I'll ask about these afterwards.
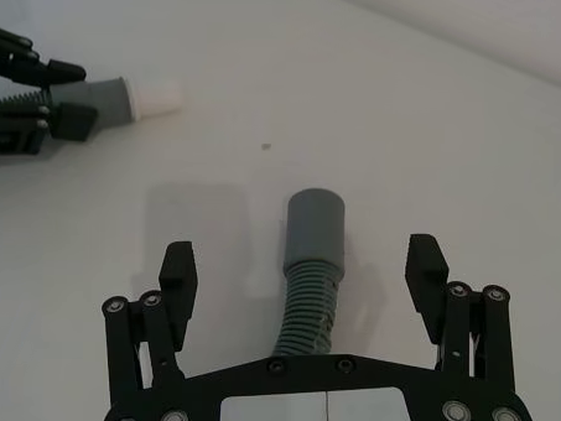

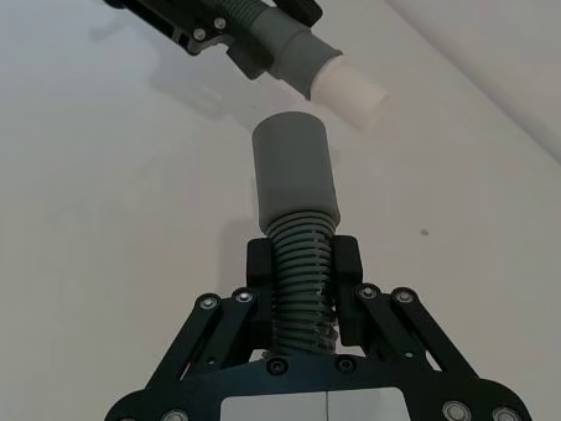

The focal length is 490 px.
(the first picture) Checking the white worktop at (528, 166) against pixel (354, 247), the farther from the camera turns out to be the white worktop at (528, 166).
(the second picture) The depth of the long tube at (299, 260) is 160 mm.
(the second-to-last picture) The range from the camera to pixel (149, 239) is 217 mm.
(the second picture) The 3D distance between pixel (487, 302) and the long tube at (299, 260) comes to 203 mm.
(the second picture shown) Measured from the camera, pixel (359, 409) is 105 mm away.
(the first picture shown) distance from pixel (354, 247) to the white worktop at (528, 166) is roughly 117 mm
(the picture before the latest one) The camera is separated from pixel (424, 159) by 259 mm.
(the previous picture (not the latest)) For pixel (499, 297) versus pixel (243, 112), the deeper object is pixel (243, 112).
